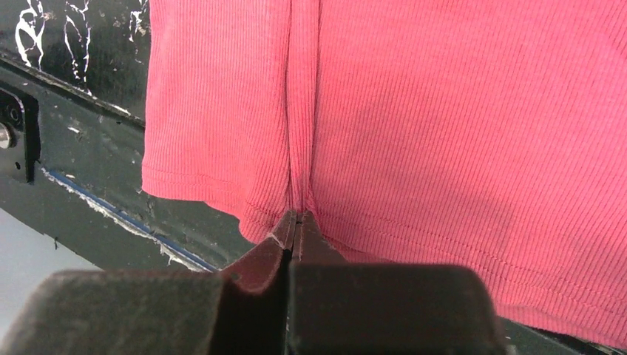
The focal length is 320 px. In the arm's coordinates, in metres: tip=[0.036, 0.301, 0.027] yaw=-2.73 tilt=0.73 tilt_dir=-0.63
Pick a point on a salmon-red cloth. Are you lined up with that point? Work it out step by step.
Salmon-red cloth: at (416, 117)
Spot straight below the gripper: (307, 211)
Offset right in the image ≈ 0.049 m
Offset up in the image ≈ 0.046 m
Image right, in the arm's axes = (cos(yaw), sin(yaw)) = (cos(-2.73), sin(-2.73)) = (-0.916, -0.400)
Image up, in the arm's axes = (-sin(yaw), cos(yaw)) = (0.400, -0.916)
Move = offset right * image right + offset up * image up = 0.049 * (-0.916, -0.400) + 0.046 * (0.400, -0.916) = (-0.026, -0.062) m
New position = tip + move = (0.036, 0.301) + (-0.026, -0.062) = (0.010, 0.239) m
Length of the move = sqrt((-0.026)^2 + (-0.062)^2) = 0.067 m
Lined up (within 0.02 m)? 0.067 >= 0.02, so no
